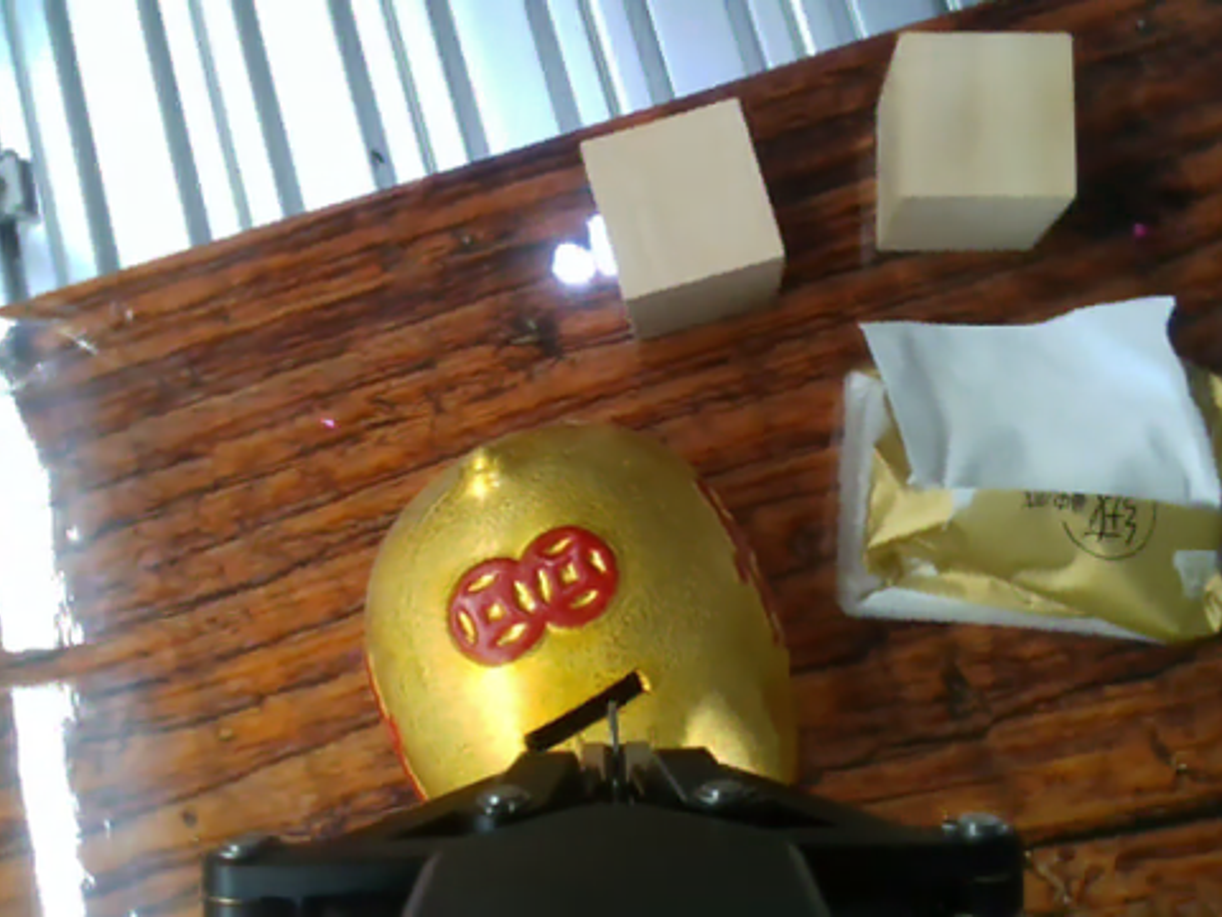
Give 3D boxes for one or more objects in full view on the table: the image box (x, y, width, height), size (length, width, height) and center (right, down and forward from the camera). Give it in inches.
wooden cube: [580, 99, 204, 240]; [2.6, 2.3, 2.3]; [1.0, -3.3, 16.9] in
wooden cube: [876, 33, 201, 219]; [2.6, 2.5, 2.3]; [5.2, -4.5, 17.0] in

